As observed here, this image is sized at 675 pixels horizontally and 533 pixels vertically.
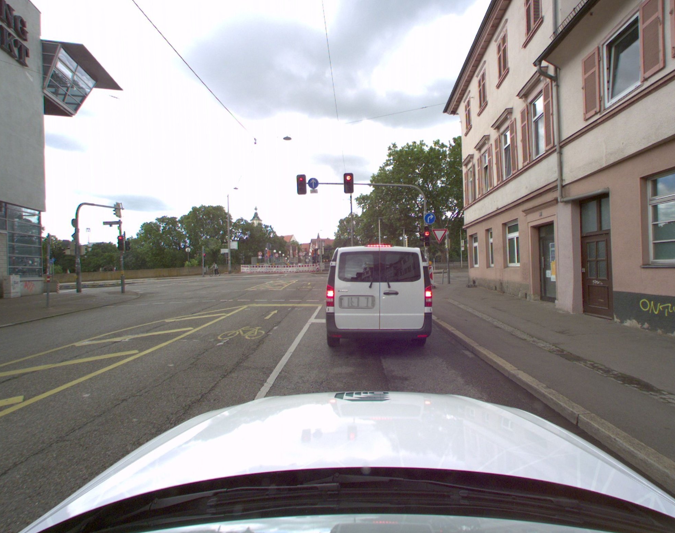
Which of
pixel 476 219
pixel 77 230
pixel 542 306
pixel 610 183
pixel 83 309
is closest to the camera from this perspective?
pixel 610 183

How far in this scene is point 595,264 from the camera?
8.13 meters

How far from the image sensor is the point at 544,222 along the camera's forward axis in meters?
10.1

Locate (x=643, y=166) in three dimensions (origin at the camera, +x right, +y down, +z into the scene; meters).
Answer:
(6.23, -2.01, 6.35)

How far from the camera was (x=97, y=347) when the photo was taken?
652 centimetres

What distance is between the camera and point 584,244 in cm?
847

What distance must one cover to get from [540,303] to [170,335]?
1056 centimetres

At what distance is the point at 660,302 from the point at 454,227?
4468 cm

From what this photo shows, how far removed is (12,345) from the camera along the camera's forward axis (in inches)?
285

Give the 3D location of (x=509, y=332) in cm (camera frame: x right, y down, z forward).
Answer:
(365, 137, 679)

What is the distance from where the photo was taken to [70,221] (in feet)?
72.2

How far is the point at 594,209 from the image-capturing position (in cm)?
814

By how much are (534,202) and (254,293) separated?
12.4m

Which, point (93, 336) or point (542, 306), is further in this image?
point (542, 306)

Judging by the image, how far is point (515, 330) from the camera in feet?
23.1

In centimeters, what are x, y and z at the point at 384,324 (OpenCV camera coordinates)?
(80, 96, 550)

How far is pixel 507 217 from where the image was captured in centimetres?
1290

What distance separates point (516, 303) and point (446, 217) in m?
42.5

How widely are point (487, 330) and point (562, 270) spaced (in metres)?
4.06

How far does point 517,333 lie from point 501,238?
26.4 ft

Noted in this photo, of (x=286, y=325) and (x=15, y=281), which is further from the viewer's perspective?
(x=15, y=281)

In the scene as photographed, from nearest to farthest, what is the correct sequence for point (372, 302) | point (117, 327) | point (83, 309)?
point (372, 302), point (117, 327), point (83, 309)

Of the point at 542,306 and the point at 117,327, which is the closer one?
the point at 117,327
